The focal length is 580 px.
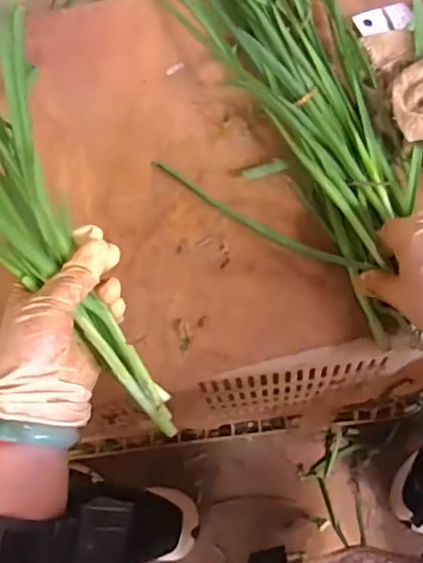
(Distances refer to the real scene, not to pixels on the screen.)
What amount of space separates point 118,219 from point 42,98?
0.156 metres

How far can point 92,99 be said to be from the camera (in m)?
0.562

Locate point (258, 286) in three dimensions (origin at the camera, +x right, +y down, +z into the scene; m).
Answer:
(0.040, 0.003, 0.486)

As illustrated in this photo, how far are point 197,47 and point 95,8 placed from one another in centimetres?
12.2

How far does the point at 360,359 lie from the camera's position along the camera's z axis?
1.675 feet

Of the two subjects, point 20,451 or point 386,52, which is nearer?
point 20,451

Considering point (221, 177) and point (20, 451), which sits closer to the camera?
point (20, 451)

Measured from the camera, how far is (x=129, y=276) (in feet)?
1.647

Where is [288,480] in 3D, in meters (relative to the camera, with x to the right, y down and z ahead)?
(0.108, 0.273, 0.804)

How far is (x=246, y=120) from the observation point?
1.755 ft

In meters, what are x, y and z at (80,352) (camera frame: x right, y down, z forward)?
(-0.087, 0.047, 0.402)

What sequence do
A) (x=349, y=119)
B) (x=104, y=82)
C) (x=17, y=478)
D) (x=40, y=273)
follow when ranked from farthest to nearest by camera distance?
(x=104, y=82) → (x=349, y=119) → (x=40, y=273) → (x=17, y=478)

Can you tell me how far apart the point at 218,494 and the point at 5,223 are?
0.529m

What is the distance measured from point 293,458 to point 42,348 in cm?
52.6

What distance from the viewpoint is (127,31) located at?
1.892ft

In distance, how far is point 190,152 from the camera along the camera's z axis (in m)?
0.533

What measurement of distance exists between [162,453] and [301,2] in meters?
0.586

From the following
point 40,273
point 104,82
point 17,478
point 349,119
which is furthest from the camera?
point 104,82

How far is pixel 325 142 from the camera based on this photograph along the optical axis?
49.4 cm

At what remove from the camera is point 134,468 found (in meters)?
0.808

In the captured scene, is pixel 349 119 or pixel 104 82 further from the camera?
pixel 104 82

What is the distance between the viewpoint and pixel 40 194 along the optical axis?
1.353 feet

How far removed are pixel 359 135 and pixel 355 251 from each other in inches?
4.18
